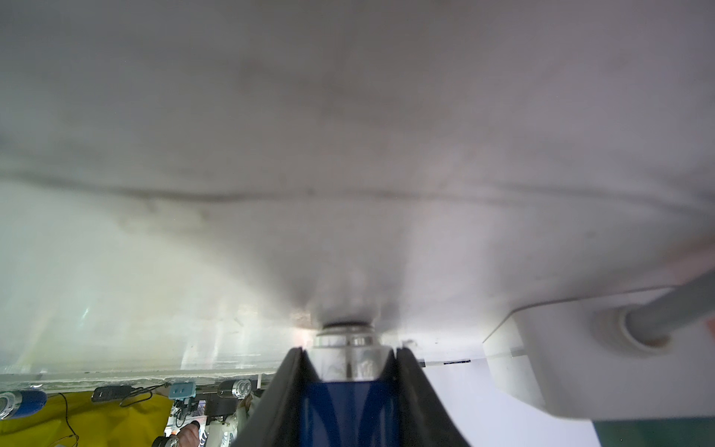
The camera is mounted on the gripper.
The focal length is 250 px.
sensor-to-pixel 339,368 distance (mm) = 68
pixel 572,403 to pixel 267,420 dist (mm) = 91
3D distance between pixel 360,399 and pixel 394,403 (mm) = 10
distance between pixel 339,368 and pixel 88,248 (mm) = 58
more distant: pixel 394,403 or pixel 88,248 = pixel 394,403
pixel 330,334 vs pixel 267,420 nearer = pixel 267,420
